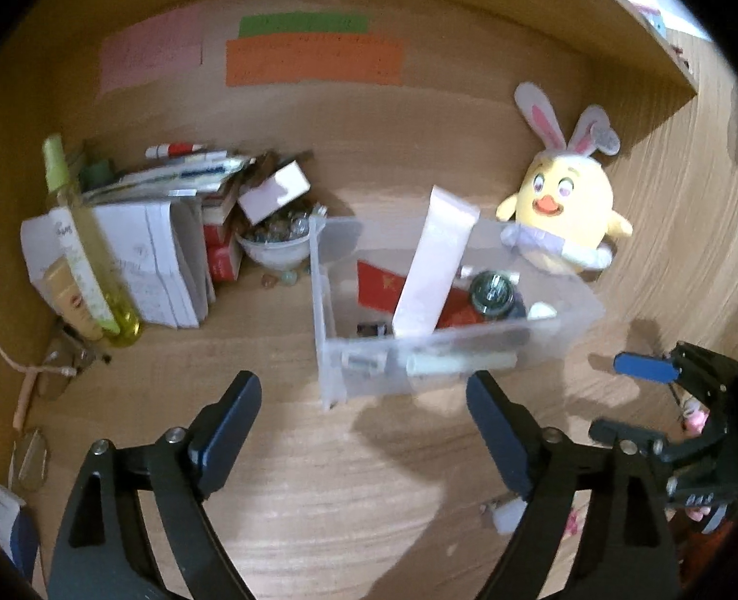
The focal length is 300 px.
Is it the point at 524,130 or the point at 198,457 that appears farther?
the point at 524,130

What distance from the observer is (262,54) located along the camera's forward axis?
231mm

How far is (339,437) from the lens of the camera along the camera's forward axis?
19.9 cm

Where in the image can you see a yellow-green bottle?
(85, 254)

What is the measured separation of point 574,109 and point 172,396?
656mm

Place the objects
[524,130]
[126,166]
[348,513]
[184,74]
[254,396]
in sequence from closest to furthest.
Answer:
[254,396], [348,513], [184,74], [126,166], [524,130]

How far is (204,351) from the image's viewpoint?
24.3cm

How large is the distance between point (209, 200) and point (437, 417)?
281 mm

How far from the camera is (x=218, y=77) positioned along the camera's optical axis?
9.24 inches

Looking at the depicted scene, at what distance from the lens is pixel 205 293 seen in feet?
0.89

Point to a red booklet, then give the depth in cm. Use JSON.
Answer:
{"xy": [379, 285], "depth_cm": 24.2}

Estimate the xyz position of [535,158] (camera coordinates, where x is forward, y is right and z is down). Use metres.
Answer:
(0.349, 0.245, -0.206)

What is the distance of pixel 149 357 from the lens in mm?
227

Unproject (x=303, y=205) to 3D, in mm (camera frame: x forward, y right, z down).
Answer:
(326, -76, -110)

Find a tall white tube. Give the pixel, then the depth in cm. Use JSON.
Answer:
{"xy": [434, 264], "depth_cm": 18.4}

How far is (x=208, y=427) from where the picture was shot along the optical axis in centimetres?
7.2

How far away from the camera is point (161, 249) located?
0.647 feet

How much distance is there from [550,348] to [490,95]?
336mm

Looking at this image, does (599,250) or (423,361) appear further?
(599,250)

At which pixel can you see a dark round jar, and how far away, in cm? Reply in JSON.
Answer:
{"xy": [491, 292], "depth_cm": 24.6}

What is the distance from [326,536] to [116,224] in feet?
0.94

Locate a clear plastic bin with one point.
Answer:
(335, 370)
